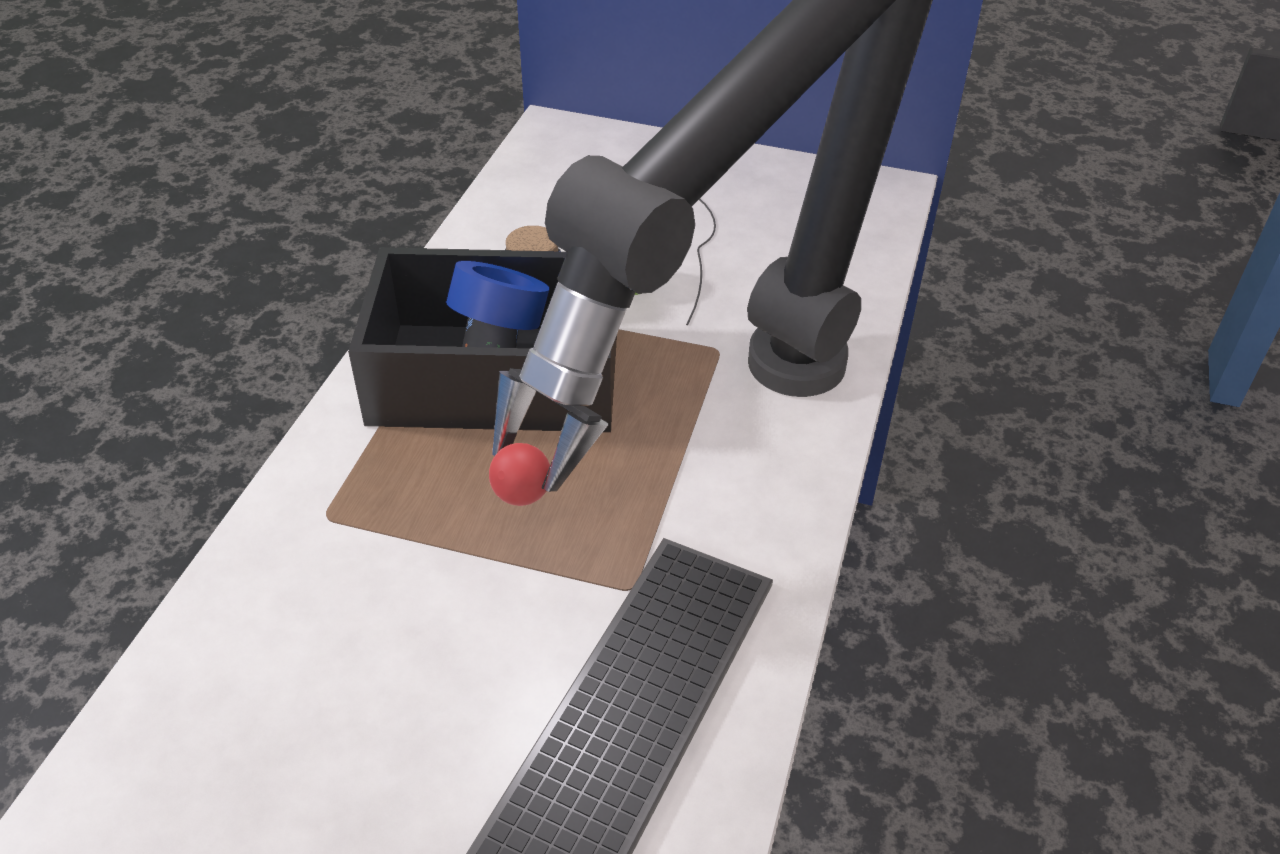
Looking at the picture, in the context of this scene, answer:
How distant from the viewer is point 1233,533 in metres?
2.366

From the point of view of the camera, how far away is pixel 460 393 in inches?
55.82

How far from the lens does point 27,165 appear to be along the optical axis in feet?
10.666

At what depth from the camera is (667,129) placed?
3.703 feet

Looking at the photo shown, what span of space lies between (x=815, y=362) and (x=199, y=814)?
859mm

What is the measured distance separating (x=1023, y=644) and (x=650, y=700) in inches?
47.90

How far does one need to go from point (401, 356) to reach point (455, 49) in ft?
8.576

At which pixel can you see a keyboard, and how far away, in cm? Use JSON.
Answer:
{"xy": [629, 711], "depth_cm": 116.9}

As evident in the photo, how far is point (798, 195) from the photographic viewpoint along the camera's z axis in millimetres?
1826

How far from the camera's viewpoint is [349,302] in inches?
112.16

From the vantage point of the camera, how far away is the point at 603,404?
4.673ft

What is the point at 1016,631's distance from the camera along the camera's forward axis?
2.194 meters

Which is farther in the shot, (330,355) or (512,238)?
(330,355)

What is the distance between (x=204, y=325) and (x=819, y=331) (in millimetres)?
1830

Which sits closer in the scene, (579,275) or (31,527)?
(579,275)

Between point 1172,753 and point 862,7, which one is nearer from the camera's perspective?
point 862,7

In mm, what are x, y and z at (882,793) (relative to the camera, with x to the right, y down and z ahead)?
(396, 598, 1963)

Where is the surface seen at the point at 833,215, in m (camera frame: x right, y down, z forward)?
(0.222, -0.242, 1.379)
